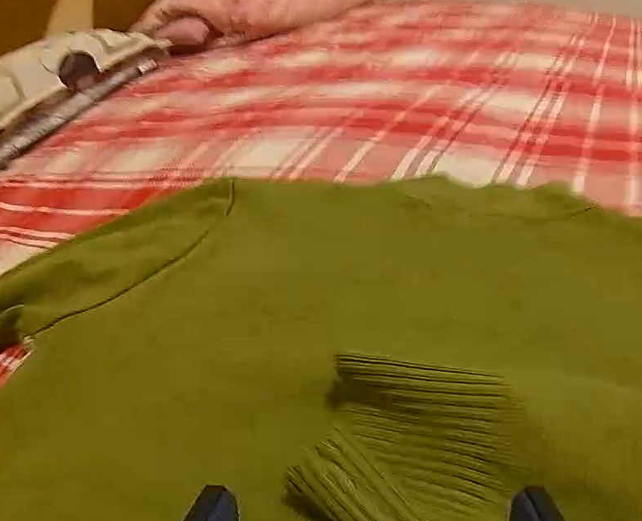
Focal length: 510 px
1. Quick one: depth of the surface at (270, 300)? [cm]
Somewhere near 23 centimetres.
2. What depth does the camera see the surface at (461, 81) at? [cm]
48 centimetres from the camera.
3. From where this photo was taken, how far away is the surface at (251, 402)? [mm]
Roughly 184 millimetres.
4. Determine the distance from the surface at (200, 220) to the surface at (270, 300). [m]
That's roughly 0.10 metres.
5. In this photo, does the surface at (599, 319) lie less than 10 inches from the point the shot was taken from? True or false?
True.
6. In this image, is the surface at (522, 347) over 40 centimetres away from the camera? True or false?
False.
